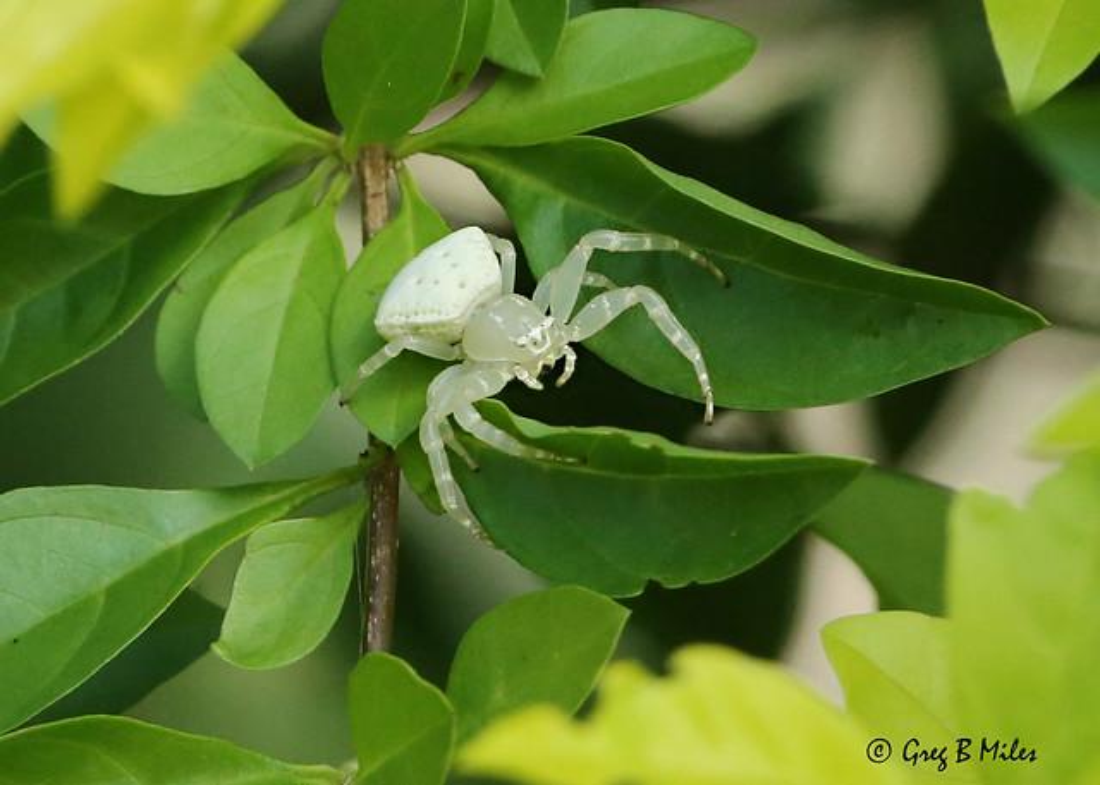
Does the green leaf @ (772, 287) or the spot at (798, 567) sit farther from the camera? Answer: The spot at (798, 567)
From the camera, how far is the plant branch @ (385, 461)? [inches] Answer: 5.1 in
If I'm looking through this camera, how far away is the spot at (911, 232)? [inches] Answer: 6.5 in
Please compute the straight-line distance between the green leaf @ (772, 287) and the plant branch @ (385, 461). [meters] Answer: 0.025 m
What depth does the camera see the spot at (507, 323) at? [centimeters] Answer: 15.3 cm
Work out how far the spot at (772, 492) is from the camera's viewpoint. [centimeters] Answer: 11.2 cm
